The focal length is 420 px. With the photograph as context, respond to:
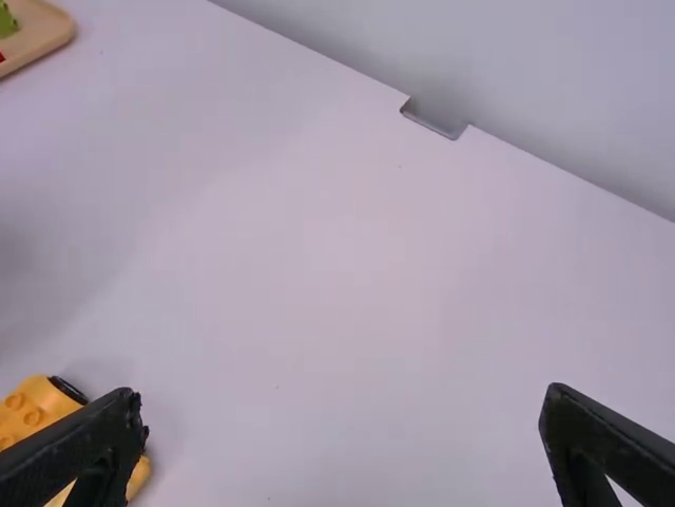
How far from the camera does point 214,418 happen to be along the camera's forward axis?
258 millimetres

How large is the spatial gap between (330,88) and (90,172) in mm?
239

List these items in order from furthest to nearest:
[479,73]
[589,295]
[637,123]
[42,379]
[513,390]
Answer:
1. [479,73]
2. [637,123]
3. [589,295]
4. [513,390]
5. [42,379]

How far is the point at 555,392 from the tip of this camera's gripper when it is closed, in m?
0.047

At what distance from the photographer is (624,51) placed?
31.3 centimetres

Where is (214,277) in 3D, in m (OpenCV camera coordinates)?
(-0.092, 0.014, 0.307)

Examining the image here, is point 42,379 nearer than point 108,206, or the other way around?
point 42,379

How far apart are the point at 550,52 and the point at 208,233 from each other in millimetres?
320

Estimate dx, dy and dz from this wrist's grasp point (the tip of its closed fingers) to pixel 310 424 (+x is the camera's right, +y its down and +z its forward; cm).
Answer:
(-1.8, 6.9, 16.5)

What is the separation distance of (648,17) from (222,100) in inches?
13.90

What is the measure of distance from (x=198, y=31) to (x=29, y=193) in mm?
256

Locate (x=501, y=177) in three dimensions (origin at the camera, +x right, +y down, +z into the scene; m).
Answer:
(0.148, -0.073, 0.374)

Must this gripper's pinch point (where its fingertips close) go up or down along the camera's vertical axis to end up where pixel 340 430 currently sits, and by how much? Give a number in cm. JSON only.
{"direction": "down", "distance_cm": 7.3}

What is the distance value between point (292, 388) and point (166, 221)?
168 millimetres

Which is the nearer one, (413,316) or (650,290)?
(413,316)

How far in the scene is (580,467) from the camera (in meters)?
0.081

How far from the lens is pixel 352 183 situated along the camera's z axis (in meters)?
0.360

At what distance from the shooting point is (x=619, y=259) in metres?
0.336

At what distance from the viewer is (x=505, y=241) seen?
339 mm

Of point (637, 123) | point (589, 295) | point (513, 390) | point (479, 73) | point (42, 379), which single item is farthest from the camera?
point (479, 73)

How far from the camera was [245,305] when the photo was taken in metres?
0.297

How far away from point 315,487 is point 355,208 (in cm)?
20.7

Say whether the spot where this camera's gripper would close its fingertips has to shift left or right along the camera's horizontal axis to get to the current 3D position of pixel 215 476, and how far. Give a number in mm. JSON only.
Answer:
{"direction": "left", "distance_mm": 73}

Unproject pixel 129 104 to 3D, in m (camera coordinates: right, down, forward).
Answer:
(-0.201, -0.148, 0.394)

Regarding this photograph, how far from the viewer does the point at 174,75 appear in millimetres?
418

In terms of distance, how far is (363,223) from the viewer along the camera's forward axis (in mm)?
339
